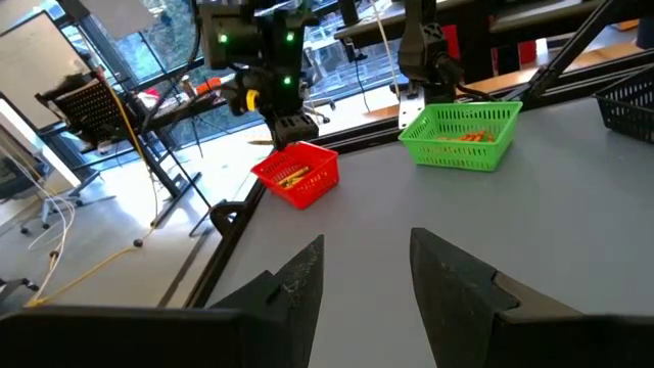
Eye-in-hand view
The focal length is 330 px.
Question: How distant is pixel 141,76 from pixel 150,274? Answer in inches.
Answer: 90.6 in.

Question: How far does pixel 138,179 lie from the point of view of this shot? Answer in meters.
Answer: 3.723 m.

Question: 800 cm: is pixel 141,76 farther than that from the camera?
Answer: No.

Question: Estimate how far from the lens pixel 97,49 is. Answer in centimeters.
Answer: 323.5 cm.

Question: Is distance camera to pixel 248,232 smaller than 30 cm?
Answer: No.

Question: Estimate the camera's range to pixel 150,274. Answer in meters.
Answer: 2.178 m.

